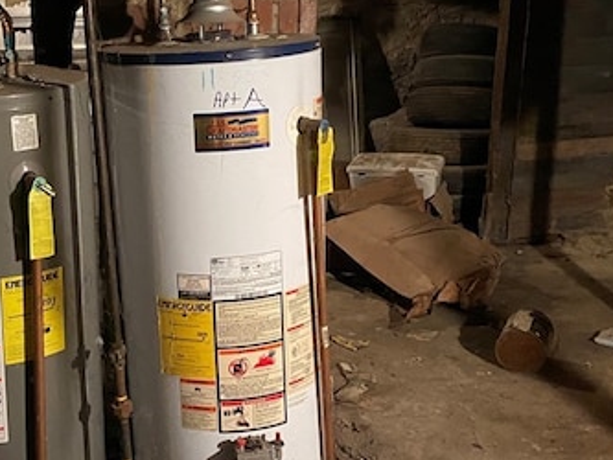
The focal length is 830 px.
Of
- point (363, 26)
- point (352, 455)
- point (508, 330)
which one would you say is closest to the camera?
point (352, 455)

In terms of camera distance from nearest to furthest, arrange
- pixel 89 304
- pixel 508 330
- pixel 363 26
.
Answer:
pixel 89 304, pixel 508 330, pixel 363 26

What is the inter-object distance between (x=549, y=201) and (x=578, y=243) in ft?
0.82

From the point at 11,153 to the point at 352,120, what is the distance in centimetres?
398

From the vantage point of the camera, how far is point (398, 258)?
3.41 meters

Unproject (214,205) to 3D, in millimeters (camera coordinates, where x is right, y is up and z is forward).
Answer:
(-174, 47, 1567)

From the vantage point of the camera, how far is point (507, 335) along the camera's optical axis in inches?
113

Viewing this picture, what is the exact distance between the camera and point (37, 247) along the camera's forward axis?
141cm

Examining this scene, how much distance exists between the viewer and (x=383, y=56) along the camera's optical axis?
5550 millimetres

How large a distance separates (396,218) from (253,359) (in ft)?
6.80

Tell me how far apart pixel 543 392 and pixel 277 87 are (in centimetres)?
160

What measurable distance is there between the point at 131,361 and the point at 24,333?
289 millimetres

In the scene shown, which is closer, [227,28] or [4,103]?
[4,103]

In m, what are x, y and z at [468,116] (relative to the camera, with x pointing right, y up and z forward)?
(0.81, 0.58, 4.38)

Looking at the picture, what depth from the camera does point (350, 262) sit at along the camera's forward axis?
362 cm

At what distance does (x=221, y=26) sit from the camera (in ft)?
5.82

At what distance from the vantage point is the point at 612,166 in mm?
4445

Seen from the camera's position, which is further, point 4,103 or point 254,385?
point 254,385

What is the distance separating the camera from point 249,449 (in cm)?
168

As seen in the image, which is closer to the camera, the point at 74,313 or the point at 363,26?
the point at 74,313

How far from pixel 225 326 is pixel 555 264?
276 centimetres

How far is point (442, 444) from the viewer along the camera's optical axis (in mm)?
2376

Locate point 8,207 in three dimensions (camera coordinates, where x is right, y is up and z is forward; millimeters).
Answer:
(-527, 41, 1422)
